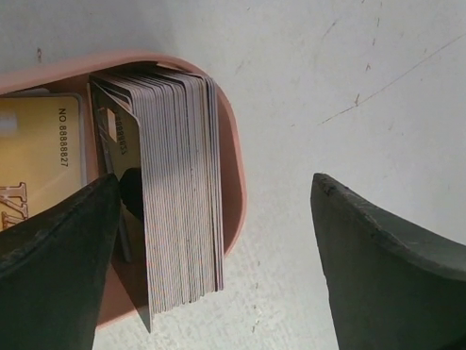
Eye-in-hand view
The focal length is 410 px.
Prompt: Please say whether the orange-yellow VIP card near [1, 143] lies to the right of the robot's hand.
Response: No

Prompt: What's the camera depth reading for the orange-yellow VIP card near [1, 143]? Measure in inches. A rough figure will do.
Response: Estimated at 6 inches.

